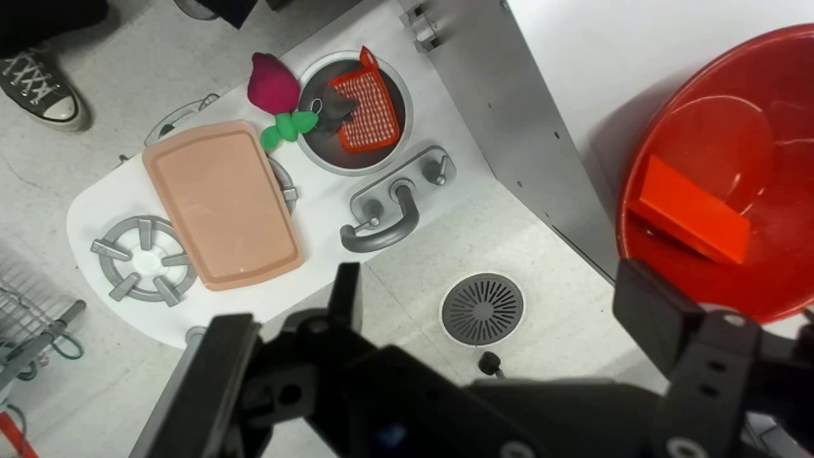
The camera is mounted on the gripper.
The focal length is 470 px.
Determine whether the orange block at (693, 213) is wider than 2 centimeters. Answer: Yes
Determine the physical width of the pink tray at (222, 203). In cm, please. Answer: ~14.9 centimeters
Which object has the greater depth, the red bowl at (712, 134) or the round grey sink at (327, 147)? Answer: The round grey sink
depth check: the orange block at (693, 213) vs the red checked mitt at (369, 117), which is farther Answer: The red checked mitt
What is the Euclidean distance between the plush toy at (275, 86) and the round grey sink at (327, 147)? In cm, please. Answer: ~11.3 centimeters
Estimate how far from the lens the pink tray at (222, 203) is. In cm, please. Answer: ~62.6 centimeters
